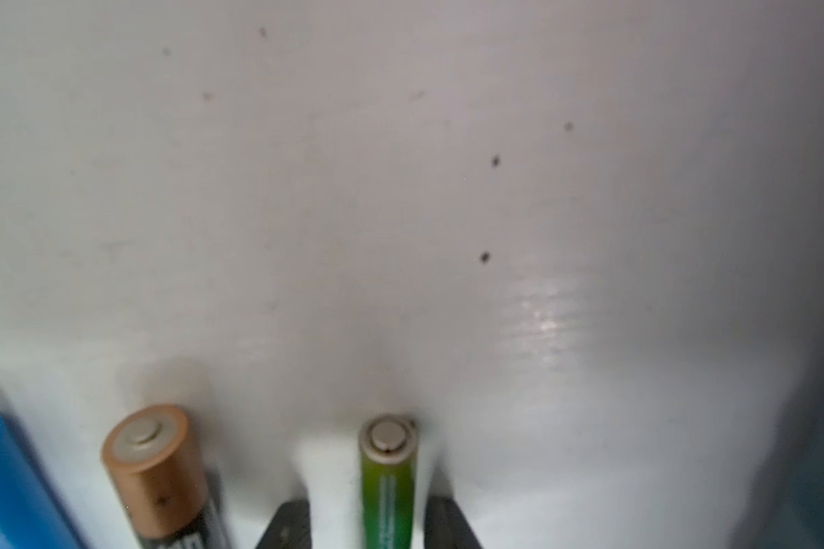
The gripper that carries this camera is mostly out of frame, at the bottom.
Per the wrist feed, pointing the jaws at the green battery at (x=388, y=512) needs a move up.
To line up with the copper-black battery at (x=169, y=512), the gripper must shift left.
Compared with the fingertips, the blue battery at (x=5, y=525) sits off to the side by 2.7 in left.
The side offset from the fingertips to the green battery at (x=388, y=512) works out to 0.1 in right.
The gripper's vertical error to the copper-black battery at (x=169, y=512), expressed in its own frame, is 0.7 in up.
